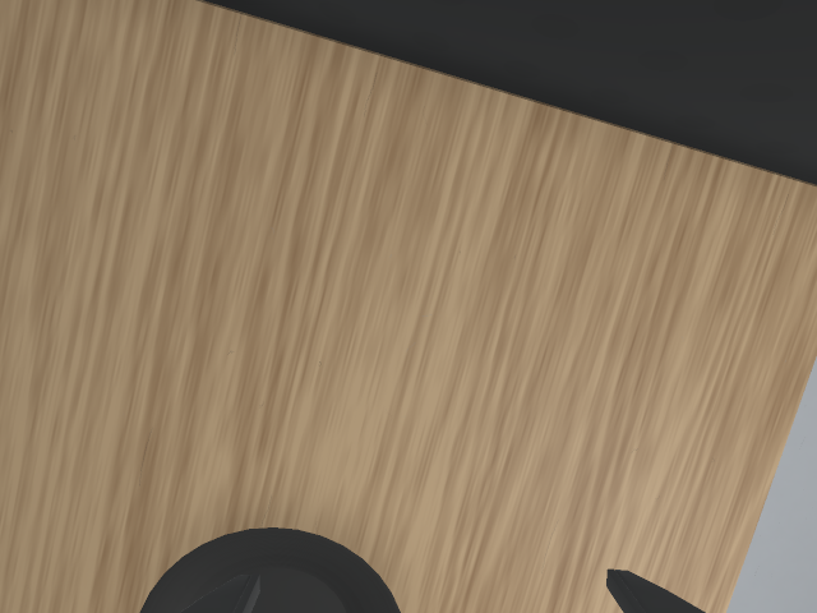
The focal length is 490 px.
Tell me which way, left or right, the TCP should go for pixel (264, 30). left
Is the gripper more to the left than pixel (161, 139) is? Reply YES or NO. NO
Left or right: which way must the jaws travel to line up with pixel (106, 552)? left
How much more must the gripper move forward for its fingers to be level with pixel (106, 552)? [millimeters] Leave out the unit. 198
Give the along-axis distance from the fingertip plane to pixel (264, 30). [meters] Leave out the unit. 0.190
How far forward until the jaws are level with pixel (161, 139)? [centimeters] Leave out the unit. 19.0
